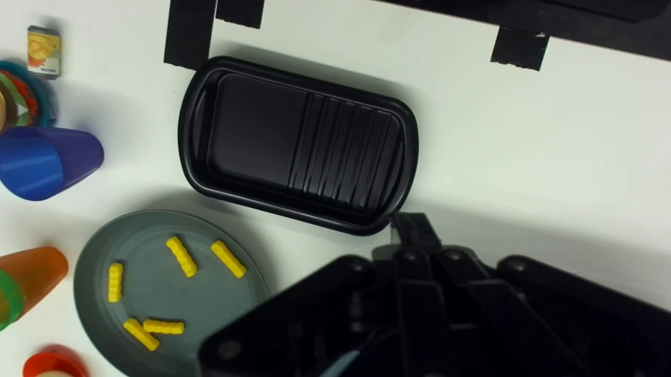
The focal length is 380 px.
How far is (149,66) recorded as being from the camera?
1.433ft

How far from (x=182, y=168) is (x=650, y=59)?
497 millimetres

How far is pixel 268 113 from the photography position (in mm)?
432

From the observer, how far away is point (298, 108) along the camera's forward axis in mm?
425

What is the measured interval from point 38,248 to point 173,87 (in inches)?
11.03

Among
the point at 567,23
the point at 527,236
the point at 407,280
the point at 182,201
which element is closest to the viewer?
the point at 407,280

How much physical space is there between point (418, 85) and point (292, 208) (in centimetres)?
19.0

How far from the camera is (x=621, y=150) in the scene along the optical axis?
40.1cm

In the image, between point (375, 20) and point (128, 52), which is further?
point (128, 52)

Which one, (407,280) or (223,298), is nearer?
(407,280)

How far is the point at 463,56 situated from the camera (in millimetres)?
397

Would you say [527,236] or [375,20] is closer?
[375,20]

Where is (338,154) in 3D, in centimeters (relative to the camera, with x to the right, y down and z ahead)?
(0.2, -4.0, 43.3)

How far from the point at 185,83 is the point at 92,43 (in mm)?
115

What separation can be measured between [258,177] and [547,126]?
32.2 centimetres

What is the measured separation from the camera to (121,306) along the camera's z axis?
509mm

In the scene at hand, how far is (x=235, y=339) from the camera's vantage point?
0.293ft

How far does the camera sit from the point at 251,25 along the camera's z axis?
0.414 meters

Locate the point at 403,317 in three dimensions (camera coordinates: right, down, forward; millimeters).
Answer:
(16, 30, 90)

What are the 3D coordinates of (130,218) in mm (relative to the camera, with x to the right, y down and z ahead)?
(-245, 35, 456)

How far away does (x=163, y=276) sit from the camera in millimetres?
495

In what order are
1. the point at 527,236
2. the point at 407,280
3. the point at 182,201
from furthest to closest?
the point at 182,201
the point at 527,236
the point at 407,280

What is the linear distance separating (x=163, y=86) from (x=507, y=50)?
14.77 inches
